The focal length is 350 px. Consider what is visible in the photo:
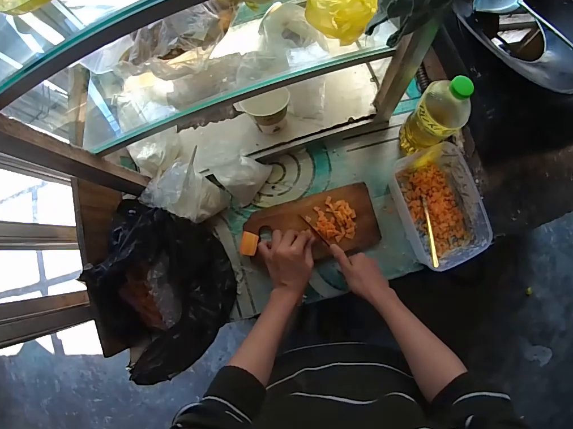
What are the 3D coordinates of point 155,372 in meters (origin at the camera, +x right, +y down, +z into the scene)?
(-0.196, 0.243, 0.465)

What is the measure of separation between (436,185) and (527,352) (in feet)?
4.215

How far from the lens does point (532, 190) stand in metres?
0.586

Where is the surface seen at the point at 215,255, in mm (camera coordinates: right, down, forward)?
(-125, 73, 609)

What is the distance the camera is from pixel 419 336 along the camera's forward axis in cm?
40.4

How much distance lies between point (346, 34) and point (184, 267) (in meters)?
0.405

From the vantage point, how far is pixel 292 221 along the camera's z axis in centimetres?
61.2

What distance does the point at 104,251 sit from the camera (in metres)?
0.515

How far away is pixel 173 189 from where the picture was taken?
1.377 feet

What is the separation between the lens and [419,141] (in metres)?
0.551

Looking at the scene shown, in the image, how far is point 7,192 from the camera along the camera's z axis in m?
1.579

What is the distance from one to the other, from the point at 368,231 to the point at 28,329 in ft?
1.819

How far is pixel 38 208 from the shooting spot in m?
1.484

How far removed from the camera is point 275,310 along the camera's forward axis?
1.606ft

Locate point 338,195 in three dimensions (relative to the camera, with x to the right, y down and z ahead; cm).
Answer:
(9.1, -3.4, 60.9)
